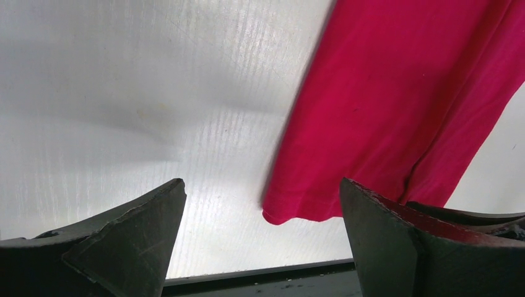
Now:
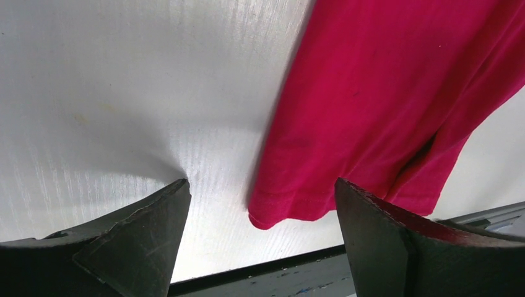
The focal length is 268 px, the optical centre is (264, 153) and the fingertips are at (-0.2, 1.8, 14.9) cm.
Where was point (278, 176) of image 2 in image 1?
[290, 176]
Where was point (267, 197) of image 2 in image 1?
[280, 194]
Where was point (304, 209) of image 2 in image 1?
[312, 210]
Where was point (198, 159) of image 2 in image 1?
[222, 157]
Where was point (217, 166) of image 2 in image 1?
[238, 164]
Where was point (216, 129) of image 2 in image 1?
[239, 131]
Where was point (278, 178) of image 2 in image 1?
[290, 177]
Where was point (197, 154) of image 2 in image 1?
[222, 153]
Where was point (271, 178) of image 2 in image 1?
[284, 177]
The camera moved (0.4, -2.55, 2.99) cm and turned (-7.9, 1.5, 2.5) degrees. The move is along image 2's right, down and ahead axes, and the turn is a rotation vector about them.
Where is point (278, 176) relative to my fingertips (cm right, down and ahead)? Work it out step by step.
Match in image 1: (290, 176)
Lens distortion: small
Corrected for the turn = (290, 176) rotated by (7.9, -1.5, -2.5) degrees = (283, 138)
Disparity in y = 138 - 176 = -38 px
Pixels from centre = 138 - 153 = -15 px
Depth = (focal length · move down - pixels from centre · move ahead) / disparity = (268 · (-2.55) - (-15) · 2.99) / (-38) = (-683.4 - (-44.85)) / (-38) = -638.55 / (-38) = 16.8 cm
Right of the camera = (x - centre x) · depth / focal length = (278 - 264) · 16.8 / 268 = 0.9 cm
Down from the camera = (y - centre y) · depth / focal length = (176 - 153) · 16.8 / 268 = 1.4 cm
From the fingertips = (right, down, depth) - fingertips = (0.9, 1.4, 16.8) - (-0.2, 1.8, 14.9) = (1.1, -0.4, 1.9) cm
Between the fingers? maybe
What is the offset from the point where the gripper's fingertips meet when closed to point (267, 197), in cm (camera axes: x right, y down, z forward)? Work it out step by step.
Match in image 1: (280, 194)
Lens distortion: small
Corrected for the turn = (280, 194) rotated by (7.9, -1.5, -2.5) degrees = (274, 156)
Disparity in y = 156 - 197 = -41 px
Pixels from centre = 156 - 153 = 3 px
Depth = (focal length · move down - pixels from centre · move ahead) / disparity = (268 · (-2.55) - 3 · 2.99) / (-41) = (-683.4 - 8.97) / (-41) = -692.37 / (-41) = 16.9 cm
Right of the camera = (x - centre x) · depth / focal length = (267 - 264) · 16.9 / 268 = 0.2 cm
Down from the camera = (y - centre y) · depth / focal length = (197 - 153) · 16.9 / 268 = 2.8 cm
From the fingertips = (right, down, depth) - fingertips = (0.2, 2.8, 16.9) - (-0.2, 1.8, 14.9) = (0.4, 1.0, 2.0) cm
Between the fingers? no
